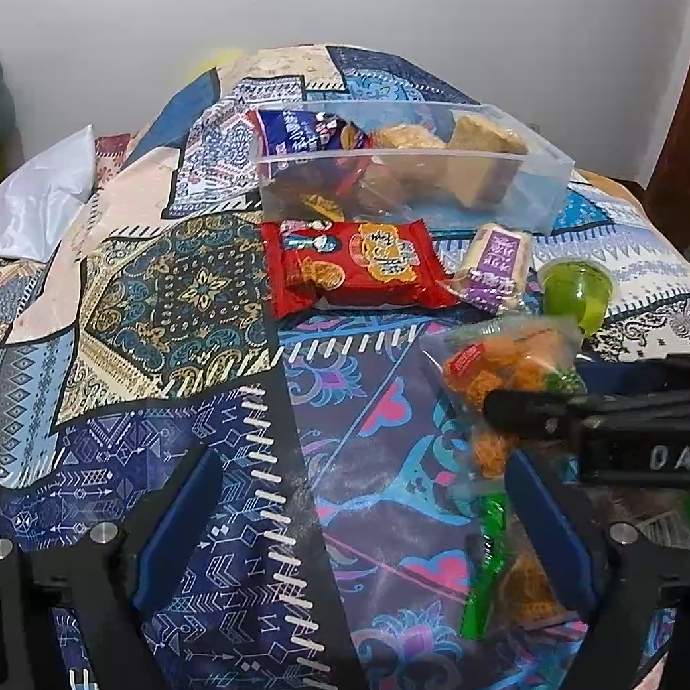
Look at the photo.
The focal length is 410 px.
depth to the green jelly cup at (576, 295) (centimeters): 23.3
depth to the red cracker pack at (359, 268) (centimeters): 24.8
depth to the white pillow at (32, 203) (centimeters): 60.2
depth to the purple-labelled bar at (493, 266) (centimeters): 24.3
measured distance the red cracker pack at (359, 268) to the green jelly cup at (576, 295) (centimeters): 13.9
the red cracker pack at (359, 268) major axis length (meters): 0.114
